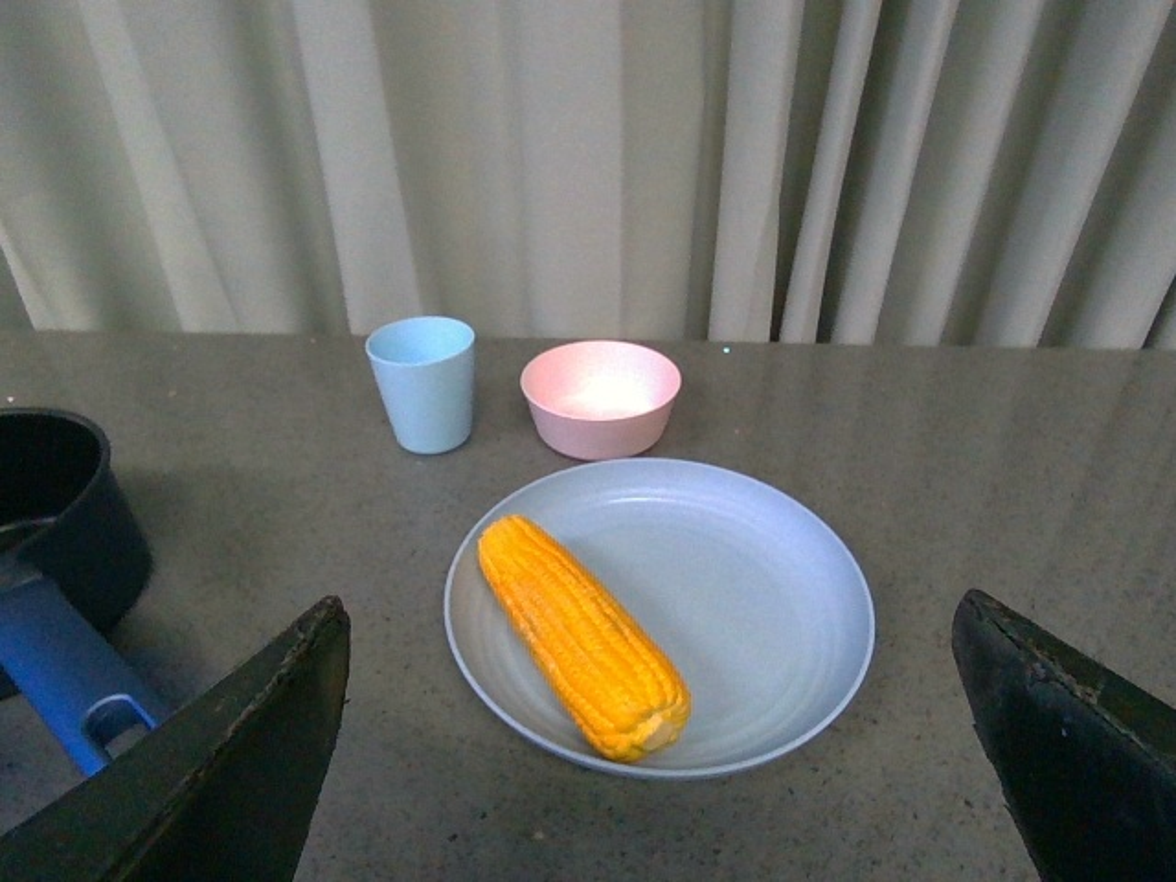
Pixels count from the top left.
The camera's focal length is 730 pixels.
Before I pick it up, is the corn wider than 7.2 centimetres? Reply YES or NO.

NO

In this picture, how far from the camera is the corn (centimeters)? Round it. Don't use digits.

Thirty-two centimetres

